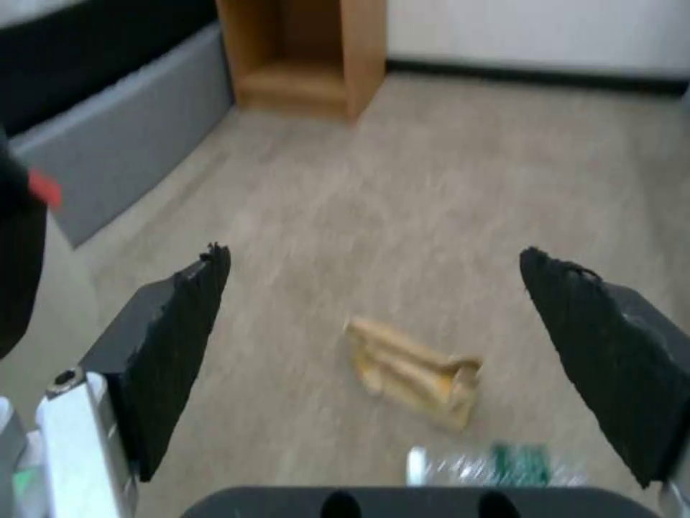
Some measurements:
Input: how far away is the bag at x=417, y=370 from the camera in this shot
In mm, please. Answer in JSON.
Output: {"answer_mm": 459}
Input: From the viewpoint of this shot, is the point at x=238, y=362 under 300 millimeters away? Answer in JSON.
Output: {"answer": false}
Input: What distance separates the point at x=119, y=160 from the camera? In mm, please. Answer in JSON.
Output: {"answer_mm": 785}
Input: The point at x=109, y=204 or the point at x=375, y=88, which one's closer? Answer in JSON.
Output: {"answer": "point at x=109, y=204"}
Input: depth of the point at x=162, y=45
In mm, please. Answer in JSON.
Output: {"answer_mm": 890}
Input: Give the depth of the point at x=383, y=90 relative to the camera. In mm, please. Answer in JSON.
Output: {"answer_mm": 1124}
